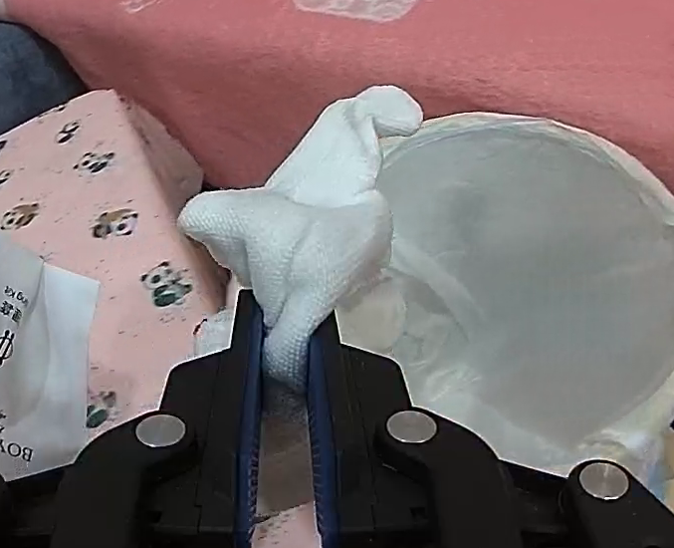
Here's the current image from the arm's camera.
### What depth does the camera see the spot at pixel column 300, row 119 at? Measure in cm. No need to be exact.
Approx. 48 cm.

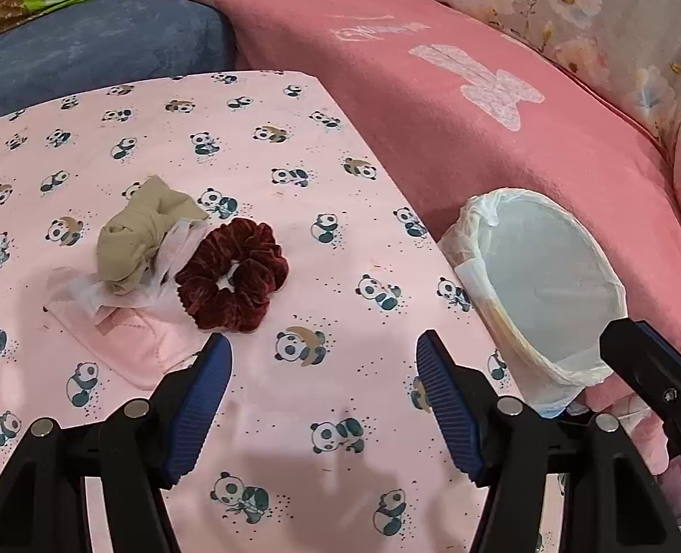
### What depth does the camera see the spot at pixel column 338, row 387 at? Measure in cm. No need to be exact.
Approx. 23 cm.

